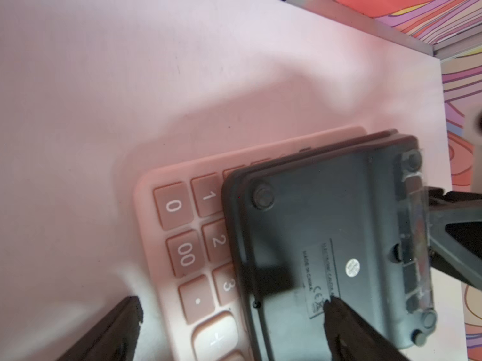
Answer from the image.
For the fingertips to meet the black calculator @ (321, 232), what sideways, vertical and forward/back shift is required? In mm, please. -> 44 mm right, 23 mm up and 22 mm forward
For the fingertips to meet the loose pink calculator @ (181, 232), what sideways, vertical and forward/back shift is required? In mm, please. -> 22 mm left, 26 mm up and 17 mm forward
